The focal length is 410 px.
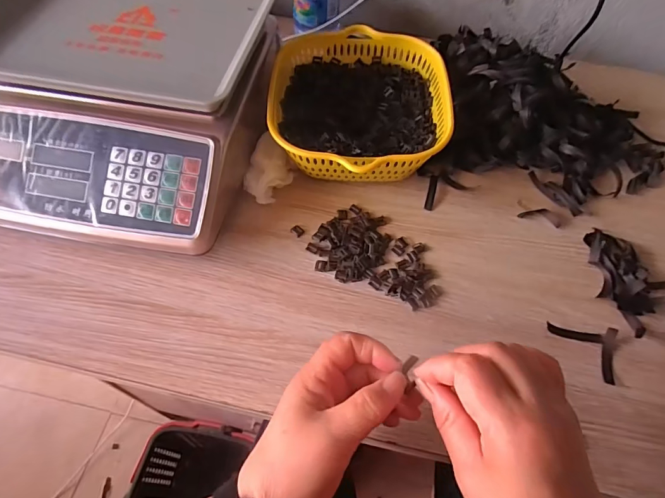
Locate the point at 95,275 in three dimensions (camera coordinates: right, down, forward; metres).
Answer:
(-0.240, 0.027, 0.412)

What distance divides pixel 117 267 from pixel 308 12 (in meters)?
0.429

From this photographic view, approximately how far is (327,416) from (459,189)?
1.037 ft

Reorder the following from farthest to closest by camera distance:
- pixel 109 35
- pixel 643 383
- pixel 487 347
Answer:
pixel 109 35 → pixel 643 383 → pixel 487 347

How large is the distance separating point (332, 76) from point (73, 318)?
38.5 cm

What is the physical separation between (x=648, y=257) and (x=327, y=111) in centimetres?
38.4

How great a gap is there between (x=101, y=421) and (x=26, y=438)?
0.196 metres

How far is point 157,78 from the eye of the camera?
1.343 feet

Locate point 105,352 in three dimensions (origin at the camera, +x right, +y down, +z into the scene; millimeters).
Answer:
(-203, 93, 364)

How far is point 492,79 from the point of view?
45.4cm

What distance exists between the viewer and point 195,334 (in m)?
0.379

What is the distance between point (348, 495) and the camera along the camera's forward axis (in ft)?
1.781

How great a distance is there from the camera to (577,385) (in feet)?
1.205

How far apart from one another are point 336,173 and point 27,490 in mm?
1154

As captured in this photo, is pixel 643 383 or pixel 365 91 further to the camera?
pixel 365 91

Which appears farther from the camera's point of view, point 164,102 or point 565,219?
point 565,219

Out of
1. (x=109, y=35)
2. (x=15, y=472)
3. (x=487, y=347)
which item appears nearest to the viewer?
(x=487, y=347)

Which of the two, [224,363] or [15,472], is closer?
[224,363]

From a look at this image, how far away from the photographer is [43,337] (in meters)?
0.374

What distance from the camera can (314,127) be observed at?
1.537 feet

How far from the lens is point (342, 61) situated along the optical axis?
502 millimetres

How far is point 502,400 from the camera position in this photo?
0.217 meters

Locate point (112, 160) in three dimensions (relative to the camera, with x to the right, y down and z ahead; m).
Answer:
(-0.218, -0.087, 0.402)
